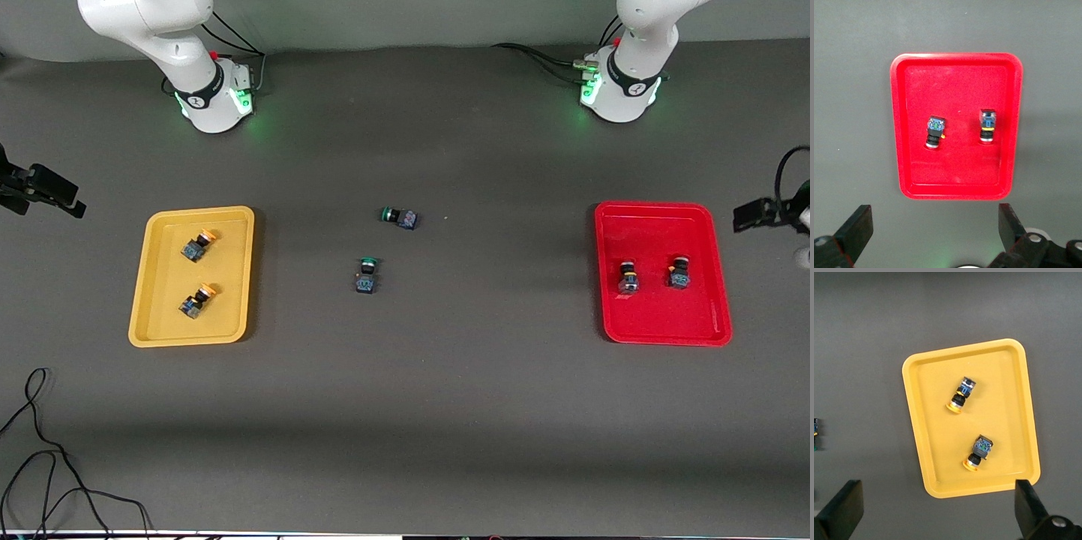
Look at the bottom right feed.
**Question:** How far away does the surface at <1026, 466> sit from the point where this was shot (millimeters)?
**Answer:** 607

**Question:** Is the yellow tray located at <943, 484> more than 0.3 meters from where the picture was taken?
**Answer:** Yes.

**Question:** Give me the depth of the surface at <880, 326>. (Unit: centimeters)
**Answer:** 58.2

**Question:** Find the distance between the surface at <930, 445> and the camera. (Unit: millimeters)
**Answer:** 618

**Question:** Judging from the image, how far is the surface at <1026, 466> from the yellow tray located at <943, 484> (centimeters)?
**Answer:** 19.9

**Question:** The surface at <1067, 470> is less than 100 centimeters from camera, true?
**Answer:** Yes.

